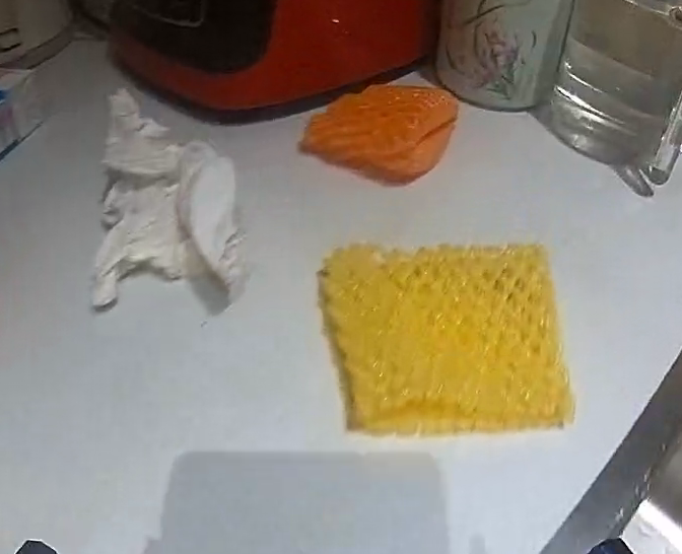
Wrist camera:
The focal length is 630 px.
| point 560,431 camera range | 0.230m |
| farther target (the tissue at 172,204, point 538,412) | the tissue at 172,204 |
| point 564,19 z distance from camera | 0.357m |
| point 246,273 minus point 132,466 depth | 0.071m |
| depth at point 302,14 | 0.340m |
